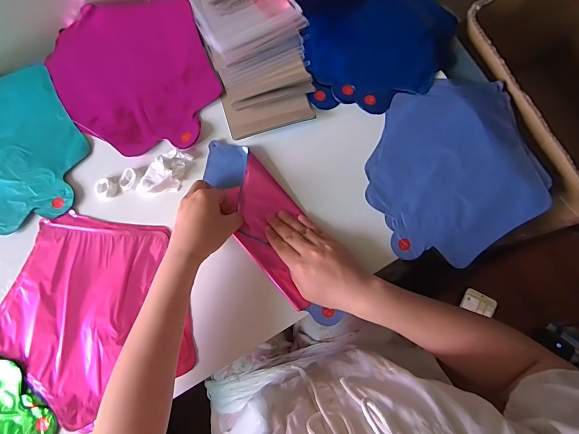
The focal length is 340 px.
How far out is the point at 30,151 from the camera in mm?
448

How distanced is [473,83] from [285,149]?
0.298m

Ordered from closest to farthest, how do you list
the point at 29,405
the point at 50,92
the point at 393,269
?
the point at 29,405, the point at 50,92, the point at 393,269

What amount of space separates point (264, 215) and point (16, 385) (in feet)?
1.193

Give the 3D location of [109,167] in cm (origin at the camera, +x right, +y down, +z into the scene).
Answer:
(-24.3, -6.6, 44.0)

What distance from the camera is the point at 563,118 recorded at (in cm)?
105.0

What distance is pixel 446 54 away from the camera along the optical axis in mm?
524

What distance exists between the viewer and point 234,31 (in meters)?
0.472

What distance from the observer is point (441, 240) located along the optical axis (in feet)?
1.470

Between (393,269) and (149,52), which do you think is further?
(393,269)

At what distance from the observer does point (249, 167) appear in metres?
0.443

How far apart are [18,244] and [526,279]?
995 millimetres

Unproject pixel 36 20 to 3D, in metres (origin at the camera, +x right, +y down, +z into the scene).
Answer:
(-0.414, -0.320, 0.538)

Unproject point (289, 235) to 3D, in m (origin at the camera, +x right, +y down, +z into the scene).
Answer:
(-0.001, 0.023, 0.416)

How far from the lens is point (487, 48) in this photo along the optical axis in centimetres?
54.5

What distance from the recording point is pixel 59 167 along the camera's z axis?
0.440m

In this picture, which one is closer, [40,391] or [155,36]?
[40,391]

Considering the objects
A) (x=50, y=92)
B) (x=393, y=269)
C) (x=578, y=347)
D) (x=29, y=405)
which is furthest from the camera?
(x=393, y=269)

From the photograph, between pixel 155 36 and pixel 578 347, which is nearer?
pixel 155 36

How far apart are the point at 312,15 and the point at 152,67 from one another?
0.249 m

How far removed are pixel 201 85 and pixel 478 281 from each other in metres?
0.716

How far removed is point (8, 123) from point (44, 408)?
0.385m

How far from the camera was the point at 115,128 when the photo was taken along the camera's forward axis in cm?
45.1
